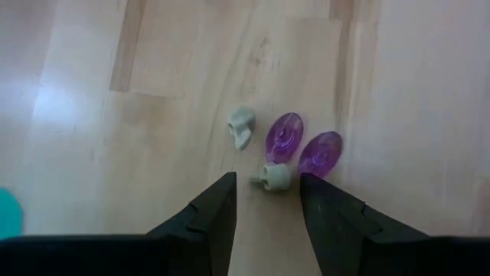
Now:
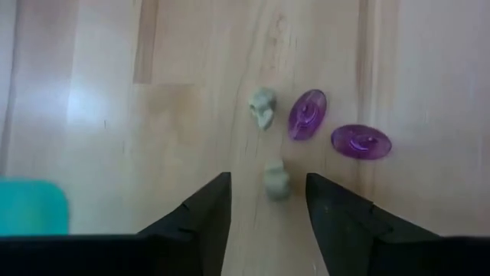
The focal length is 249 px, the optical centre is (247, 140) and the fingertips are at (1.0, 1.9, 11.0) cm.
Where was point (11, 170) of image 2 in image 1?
out of view
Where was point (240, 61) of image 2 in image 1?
[222, 78]
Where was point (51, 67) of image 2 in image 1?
[20, 65]
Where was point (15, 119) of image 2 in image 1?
out of view
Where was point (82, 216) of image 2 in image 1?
[38, 222]
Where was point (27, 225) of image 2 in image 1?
out of view
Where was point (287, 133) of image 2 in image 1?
[264, 154]
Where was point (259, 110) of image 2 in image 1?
[237, 130]
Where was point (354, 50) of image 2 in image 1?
[332, 78]
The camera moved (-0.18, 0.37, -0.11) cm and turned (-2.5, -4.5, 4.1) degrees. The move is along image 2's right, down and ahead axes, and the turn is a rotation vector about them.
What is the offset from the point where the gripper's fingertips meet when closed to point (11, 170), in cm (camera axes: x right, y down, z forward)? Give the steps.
In image 1: out of view, so can't triangulate
Estimated depth ≈ 15.5 cm
Right of the camera ≈ -14.9 cm
Down from the camera ≈ 1.9 cm
From the fingertips = (right, down, depth) − fingertips = (-14.9, 1.9, 15.5) − (1.0, 1.9, 11.0) = (-15.9, 0.0, 4.5) cm
Between the fingers? no
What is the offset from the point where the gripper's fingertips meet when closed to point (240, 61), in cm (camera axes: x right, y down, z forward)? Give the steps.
In image 1: (222, 78)
Lens distortion: small
With the camera's turn undone = (222, 78) rotated by (2.5, 4.5, -4.1) degrees = (237, 68)
Shift in y = 68 − 61 = 7 px, too small to triangulate
Estimated depth ≈ 12.3 cm
Right of the camera = (x − centre x) × depth / focal length = (240 − 247) × 12.3 / 249 = -0.3 cm
Down from the camera = (y − centre y) × depth / focal length = (61 − 140) × 12.3 / 249 = -3.9 cm
From the fingertips = (right, down, depth) − fingertips = (-0.3, -3.9, 12.3) − (1.0, 1.9, 11.0) = (-1.3, -5.8, 1.3) cm
Between the fingers? no
